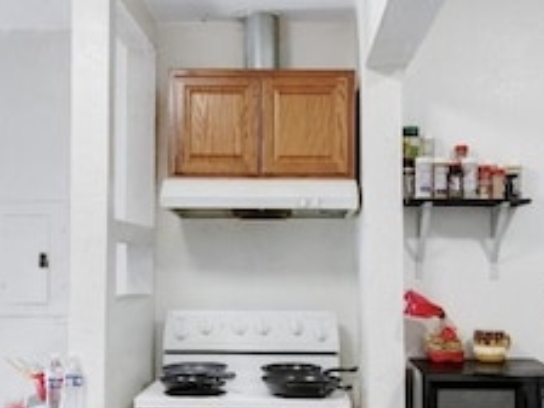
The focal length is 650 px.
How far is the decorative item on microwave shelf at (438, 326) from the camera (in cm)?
234.8
